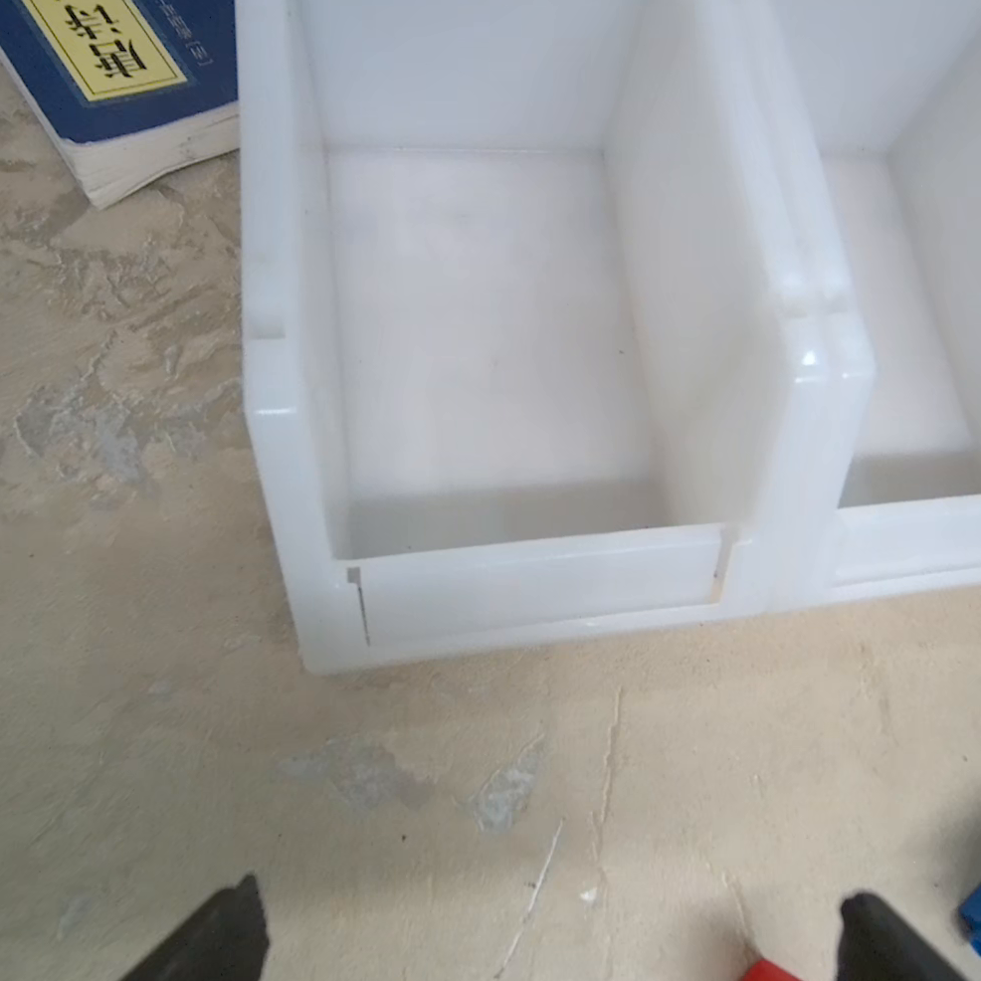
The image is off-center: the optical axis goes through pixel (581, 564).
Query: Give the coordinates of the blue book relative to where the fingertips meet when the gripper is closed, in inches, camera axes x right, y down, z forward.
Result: (-5.3, -7.8, 4.5)
